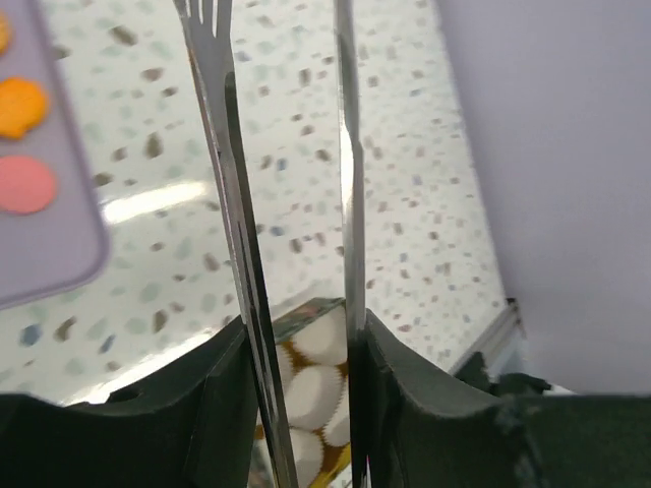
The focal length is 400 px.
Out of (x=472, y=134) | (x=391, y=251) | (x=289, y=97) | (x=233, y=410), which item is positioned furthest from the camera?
(x=472, y=134)

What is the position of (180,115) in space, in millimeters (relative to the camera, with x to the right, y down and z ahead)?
(-150, -131, 392)

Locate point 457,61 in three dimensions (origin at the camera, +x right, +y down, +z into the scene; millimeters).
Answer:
(250, -371, 786)

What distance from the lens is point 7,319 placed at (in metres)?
0.289

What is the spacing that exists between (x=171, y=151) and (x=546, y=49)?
2.152ft

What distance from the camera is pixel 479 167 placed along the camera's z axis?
2.707ft

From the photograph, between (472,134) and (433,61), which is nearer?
(433,61)

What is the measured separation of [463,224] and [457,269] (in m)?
0.093

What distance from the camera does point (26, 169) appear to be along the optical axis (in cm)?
29.6

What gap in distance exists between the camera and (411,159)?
0.658m

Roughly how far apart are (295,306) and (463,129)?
1.762ft

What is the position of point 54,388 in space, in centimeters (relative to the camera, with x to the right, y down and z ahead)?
(-21.5, 11.0, 30.4)

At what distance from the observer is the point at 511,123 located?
2.485ft

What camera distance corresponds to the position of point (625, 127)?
25.30 inches

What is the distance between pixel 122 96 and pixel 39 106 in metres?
0.074

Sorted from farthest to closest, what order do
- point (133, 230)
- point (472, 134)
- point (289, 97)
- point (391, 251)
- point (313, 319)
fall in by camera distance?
1. point (472, 134)
2. point (391, 251)
3. point (289, 97)
4. point (313, 319)
5. point (133, 230)

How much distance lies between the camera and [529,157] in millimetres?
756

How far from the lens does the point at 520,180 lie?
78.1 centimetres

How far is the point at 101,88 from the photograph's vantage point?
344 mm

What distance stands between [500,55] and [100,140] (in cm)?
69.9

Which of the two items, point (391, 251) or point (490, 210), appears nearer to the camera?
point (391, 251)

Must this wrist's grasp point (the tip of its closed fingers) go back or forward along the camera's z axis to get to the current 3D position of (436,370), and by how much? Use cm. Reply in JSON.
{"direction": "back", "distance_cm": 6.1}

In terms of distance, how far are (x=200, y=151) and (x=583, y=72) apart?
0.640 m

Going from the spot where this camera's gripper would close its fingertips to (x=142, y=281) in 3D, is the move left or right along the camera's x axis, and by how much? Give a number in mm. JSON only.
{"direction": "left", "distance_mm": 162}

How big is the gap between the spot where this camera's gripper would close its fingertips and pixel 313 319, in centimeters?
27.5

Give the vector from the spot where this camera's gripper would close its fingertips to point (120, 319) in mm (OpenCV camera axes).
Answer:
(-175, 38, 192)

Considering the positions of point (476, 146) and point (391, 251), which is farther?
point (476, 146)
